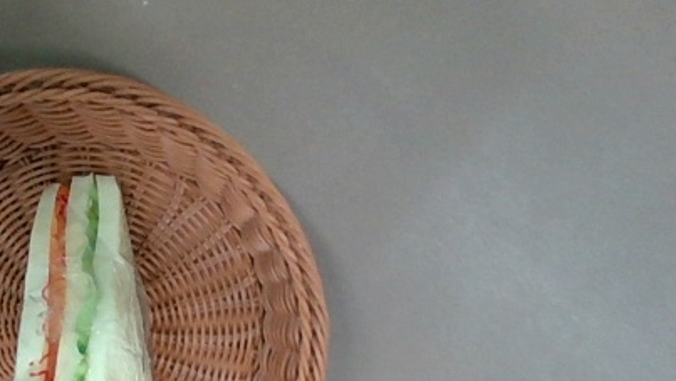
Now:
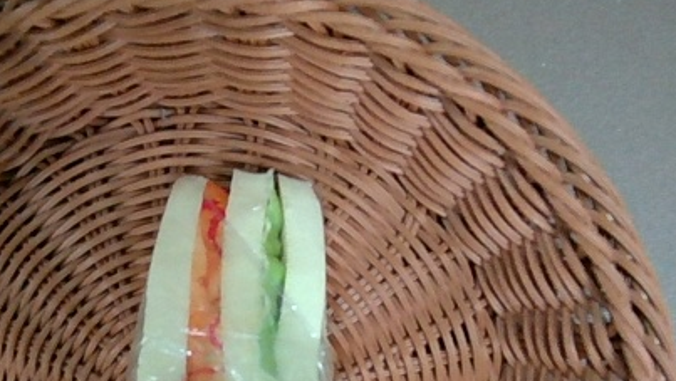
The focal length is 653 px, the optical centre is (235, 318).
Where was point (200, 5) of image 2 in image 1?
[26, 100]
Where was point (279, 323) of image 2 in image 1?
[95, 249]
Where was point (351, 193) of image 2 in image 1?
[142, 177]
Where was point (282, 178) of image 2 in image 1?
[98, 176]
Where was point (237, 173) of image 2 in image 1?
[74, 178]
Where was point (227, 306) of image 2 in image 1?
[67, 246]
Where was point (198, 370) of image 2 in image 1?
[53, 277]
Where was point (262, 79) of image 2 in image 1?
[75, 127]
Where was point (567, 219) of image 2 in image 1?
[225, 171]
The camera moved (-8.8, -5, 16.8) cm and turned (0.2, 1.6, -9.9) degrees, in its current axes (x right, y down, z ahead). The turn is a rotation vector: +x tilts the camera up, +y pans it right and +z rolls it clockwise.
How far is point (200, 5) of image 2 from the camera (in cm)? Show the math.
In image 1: (26, 100)
Lens distortion: small
With the camera's turn undone = (26, 100) rotated by (-0.2, -1.6, 9.9) degrees = (47, 66)
Shift in x = 47 - 200 = -153 px
Pixels from centre = 47 - 235 = -188 px
Depth = (focal length × move right - pixels from centre × move ahead) / shift = (653 × (-8.8) - (-188) × 16.8) / (-153) = (-5746.4 - (-3158.4)) / (-153) = -2588 / (-153) = 16.9 cm
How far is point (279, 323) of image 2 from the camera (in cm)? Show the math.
In image 1: (95, 249)
Lens distortion: small
With the camera's turn undone = (95, 249) rotated by (-0.2, -1.6, 9.9) degrees = (90, 226)
Shift in x = 90 - 279 = -189 px
Pixels from centre = 90 - 235 = -145 px
Depth = (focal length × move right - pixels from centre × move ahead) / shift = (653 × (-8.8) - (-145) × 16.8) / (-189) = (-5746.4 - (-2436)) / (-189) = -3310.4 / (-189) = 17.5 cm
